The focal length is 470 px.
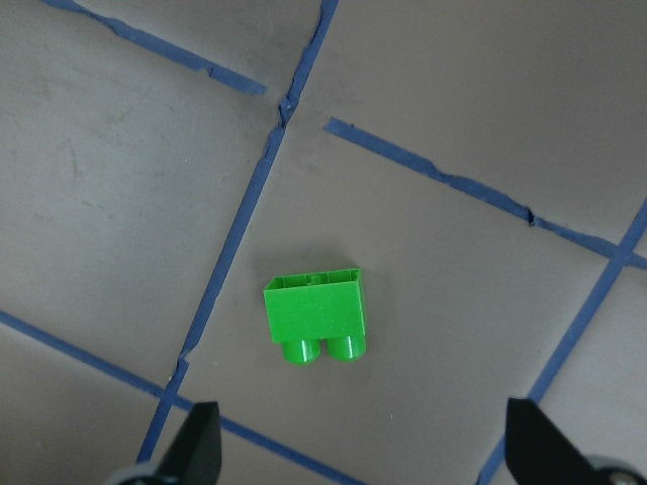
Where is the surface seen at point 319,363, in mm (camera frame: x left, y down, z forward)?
(4, 89, 345)

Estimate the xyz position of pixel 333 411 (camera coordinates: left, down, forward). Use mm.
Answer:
(-6, 127, 352)

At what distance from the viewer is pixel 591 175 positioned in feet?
0.980

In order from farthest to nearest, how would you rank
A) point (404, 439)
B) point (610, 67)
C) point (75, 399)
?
point (75, 399)
point (404, 439)
point (610, 67)

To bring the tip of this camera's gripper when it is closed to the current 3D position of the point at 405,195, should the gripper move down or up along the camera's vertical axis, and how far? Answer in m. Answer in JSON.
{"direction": "up", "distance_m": 0.089}

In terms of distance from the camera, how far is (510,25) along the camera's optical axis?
0.941 ft

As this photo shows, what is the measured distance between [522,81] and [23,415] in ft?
1.486

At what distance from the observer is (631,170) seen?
0.969ft

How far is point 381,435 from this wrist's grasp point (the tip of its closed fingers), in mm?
212

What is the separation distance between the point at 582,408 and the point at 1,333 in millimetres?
442

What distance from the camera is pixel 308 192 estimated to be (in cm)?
32.1

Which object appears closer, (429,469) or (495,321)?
(495,321)

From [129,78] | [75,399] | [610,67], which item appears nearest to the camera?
[610,67]

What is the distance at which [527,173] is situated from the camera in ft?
0.994

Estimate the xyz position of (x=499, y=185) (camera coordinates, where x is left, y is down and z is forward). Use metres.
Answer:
(-0.113, -0.037, 0.306)

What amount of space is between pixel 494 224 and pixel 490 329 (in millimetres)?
74

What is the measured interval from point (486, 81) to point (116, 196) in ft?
0.865

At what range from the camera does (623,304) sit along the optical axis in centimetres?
31.3

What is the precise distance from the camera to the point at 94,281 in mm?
353

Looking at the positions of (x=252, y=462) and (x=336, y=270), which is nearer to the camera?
(x=336, y=270)

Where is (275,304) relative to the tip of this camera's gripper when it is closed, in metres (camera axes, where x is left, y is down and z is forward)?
(0.044, -0.017, 0.146)

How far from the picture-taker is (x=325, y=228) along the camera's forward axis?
1.067ft

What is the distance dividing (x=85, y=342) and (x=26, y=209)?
0.357 feet

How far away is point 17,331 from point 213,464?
12.27 inches

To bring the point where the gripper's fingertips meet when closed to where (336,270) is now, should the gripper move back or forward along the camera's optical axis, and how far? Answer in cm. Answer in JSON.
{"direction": "forward", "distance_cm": 17.0}

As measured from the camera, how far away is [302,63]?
1.000 feet

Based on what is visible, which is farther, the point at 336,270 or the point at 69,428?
the point at 69,428
